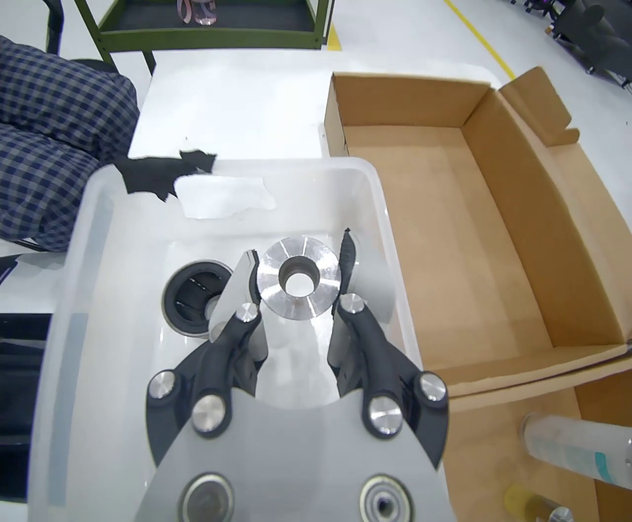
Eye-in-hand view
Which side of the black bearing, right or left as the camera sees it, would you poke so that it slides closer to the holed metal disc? left
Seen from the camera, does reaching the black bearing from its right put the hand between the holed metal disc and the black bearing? yes
